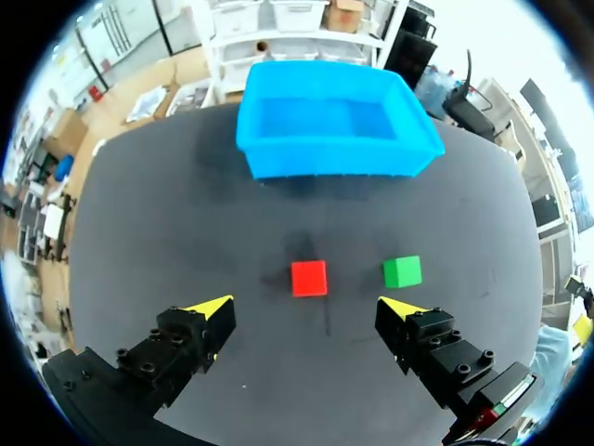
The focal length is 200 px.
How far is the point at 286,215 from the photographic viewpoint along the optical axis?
0.699 ft

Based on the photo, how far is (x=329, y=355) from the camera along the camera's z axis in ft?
0.573

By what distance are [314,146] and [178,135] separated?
0.756ft

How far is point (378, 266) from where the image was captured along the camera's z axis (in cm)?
20.5

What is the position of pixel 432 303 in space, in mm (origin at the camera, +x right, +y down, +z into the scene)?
(160, 96, 196)

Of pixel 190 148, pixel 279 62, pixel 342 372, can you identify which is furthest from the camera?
pixel 190 148

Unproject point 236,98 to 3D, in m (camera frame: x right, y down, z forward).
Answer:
(-0.515, -0.956, 1.165)

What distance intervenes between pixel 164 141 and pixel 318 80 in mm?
259

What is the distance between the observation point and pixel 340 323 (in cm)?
18.5

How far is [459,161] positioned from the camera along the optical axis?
27.0 centimetres

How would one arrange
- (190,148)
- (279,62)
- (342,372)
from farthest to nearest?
(190,148), (279,62), (342,372)

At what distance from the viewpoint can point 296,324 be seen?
0.182m

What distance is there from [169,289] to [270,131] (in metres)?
0.239

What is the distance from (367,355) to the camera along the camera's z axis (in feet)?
0.578

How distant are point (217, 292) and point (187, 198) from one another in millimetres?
120

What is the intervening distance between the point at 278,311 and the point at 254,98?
246 millimetres

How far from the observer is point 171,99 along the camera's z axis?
943 millimetres

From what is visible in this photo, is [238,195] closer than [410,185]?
Yes

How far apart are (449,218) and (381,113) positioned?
20.1 centimetres

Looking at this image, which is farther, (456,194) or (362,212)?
(456,194)

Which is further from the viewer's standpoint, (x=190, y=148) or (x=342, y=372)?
(x=190, y=148)

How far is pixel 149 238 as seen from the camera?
7.45 inches

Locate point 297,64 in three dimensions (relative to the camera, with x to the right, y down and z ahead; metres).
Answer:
(-0.011, -0.228, 0.205)
